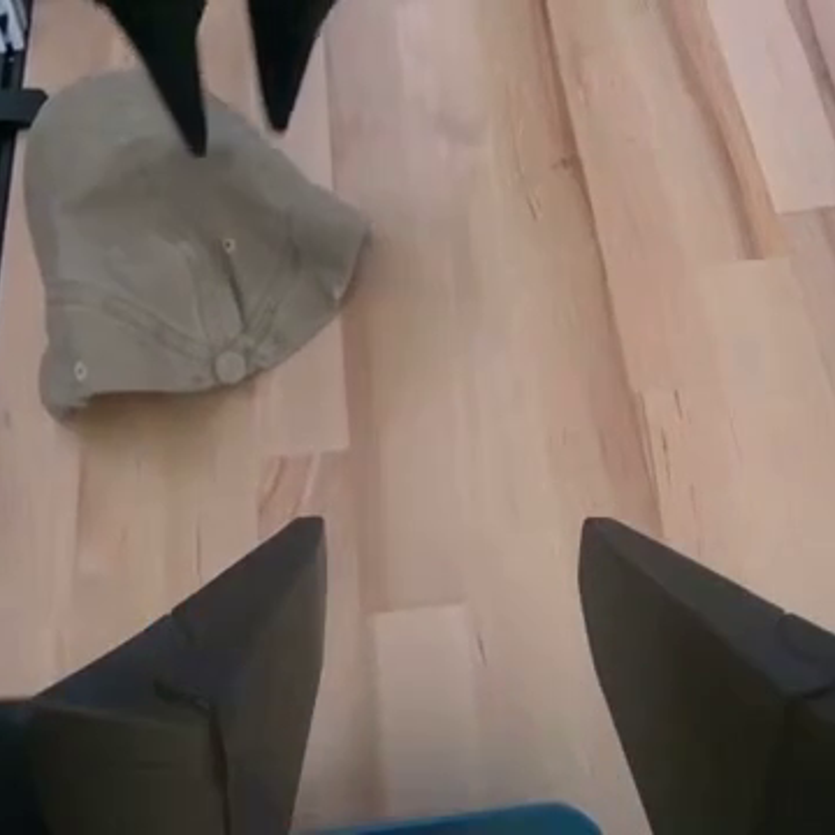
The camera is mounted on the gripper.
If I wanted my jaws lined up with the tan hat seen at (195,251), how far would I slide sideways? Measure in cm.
10.8 centimetres to the left
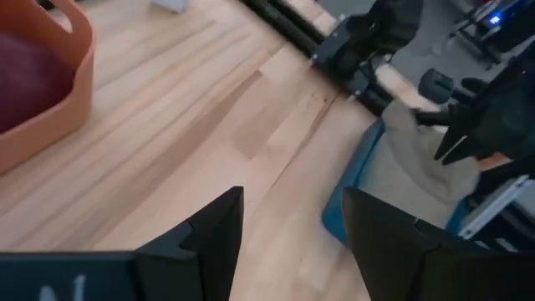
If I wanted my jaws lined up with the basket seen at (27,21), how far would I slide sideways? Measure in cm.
25.7 centimetres to the left
